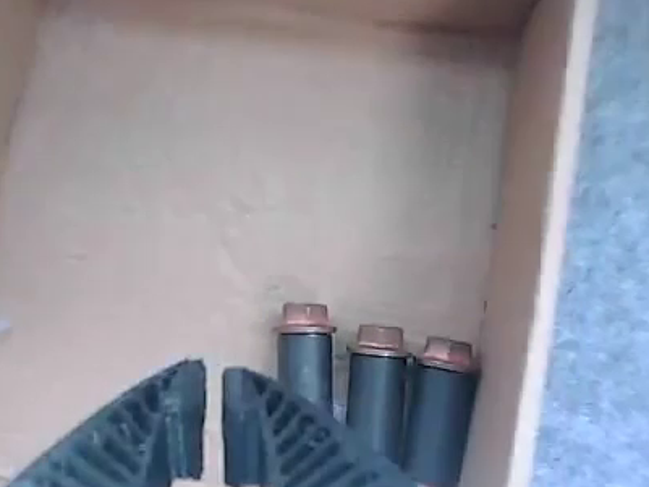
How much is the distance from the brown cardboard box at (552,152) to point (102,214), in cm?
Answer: around 16.3 centimetres
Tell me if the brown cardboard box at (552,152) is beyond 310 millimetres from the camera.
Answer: no
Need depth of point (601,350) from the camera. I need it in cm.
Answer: around 23.8 centimetres
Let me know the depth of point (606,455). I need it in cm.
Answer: around 23.6 centimetres
